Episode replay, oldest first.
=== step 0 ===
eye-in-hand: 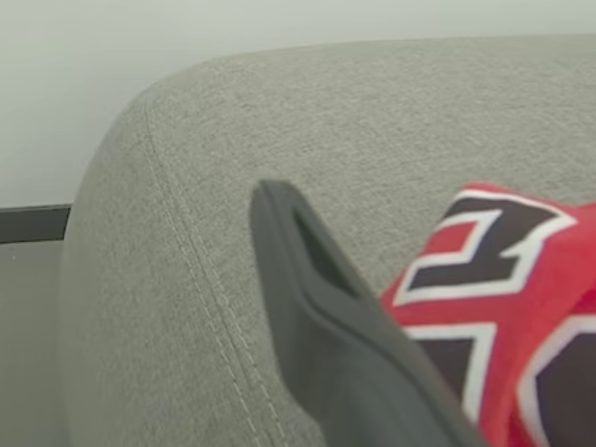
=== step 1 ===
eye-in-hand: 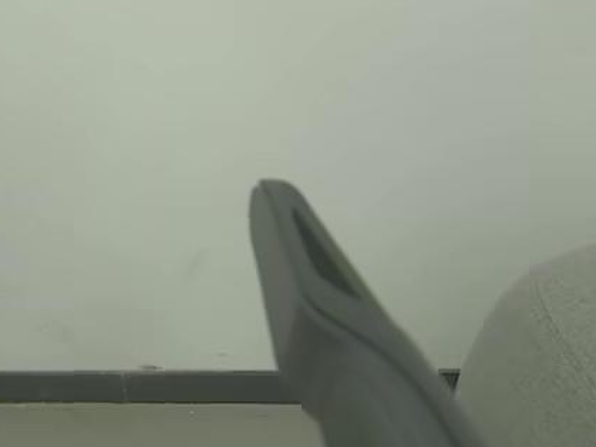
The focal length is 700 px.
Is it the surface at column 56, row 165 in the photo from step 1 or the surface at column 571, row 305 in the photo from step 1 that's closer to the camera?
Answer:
the surface at column 571, row 305 in the photo from step 1
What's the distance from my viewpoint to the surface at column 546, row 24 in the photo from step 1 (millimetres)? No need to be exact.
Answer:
about 741 mm
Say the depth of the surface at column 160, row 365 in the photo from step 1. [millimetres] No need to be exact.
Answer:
about 901 mm
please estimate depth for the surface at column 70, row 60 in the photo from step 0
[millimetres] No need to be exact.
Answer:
about 655 mm
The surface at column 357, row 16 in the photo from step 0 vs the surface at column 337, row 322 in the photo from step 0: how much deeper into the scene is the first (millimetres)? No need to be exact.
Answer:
about 660 mm
